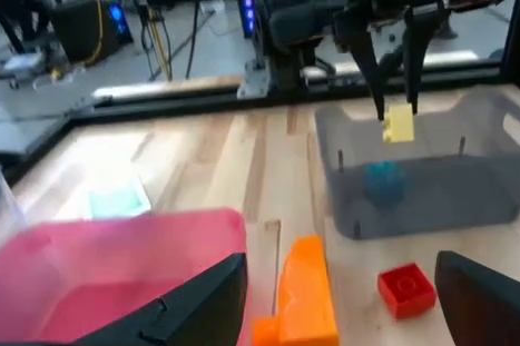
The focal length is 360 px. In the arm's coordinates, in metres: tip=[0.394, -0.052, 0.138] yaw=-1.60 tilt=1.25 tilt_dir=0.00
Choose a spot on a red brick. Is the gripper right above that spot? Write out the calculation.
Red brick: pixel (408, 288)
Going straight down, the gripper lands: below the image
Error right in the image ≈ 0.049 m
Error up in the image ≈ 0.097 m
Image right, in the arm's axes = (cos(yaw), sin(yaw)) = (cos(-1.60), sin(-1.60)) = (-0.029, -1.000)
Image up, in the arm's axes = (-sin(yaw), cos(yaw)) = (1.000, -0.029)
Move = error right × image right + error up × image up = 0.049 × (-0.029, -1.000) + 0.097 × (1.000, -0.029) = (0.096, -0.052) m
New position = tip + move = (0.394, -0.052) + (0.096, -0.052) = (0.490, -0.104) m
Length of the move = √(0.096² + (-0.052)²) = 0.109 m
Lined up (within 0.02 m)? 0.109 ≥ 0.02, so no
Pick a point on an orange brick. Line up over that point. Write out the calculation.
Orange brick: pixel (305, 299)
Going straight down, the gripper lands: below the image
Error right in the image ≈ -0.025 m
Error up in the image ≈ 0.082 m
Image right, in the arm's axes = (cos(yaw), sin(yaw)) = (cos(-1.60), sin(-1.60)) = (-0.029, -1.000)
Image up, in the arm's axes = (-sin(yaw), cos(yaw)) = (1.000, -0.029)
Move = error right × image right + error up × image up = -0.025 × (-0.029, -1.000) + 0.082 × (1.000, -0.029) = (0.083, 0.023) m
New position = tip + move = (0.394, -0.052) + (0.083, 0.023) = (0.477, -0.029) m
Length of the move = √(0.083² + 0.023²) = 0.086 m
Lined up before moving (within 0.02 m)? 0.086 ≥ 0.02, so no
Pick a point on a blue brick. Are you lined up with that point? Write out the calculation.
Blue brick: pixel (382, 181)
Going straight down, the gripper lands: below the image
Error right in the image ≈ 0.039 m
Error up in the image ≈ 0.163 m
Image right, in the arm's axes = (cos(yaw), sin(yaw)) = (cos(-1.60), sin(-1.60)) = (-0.029, -1.000)
Image up, in the arm's axes = (-sin(yaw), cos(yaw)) = (1.000, -0.029)
Move = error right × image right + error up × image up = 0.039 × (-0.029, -1.000) + 0.163 × (1.000, -0.029) = (0.162, -0.044) m
New position = tip + move = (0.394, -0.052) + (0.162, -0.044) = (0.556, -0.096) m
Length of the move = √(0.162² + (-0.044)²) = 0.168 m
Lined up (within 0.02 m)? 0.168 ≥ 0.02, so no
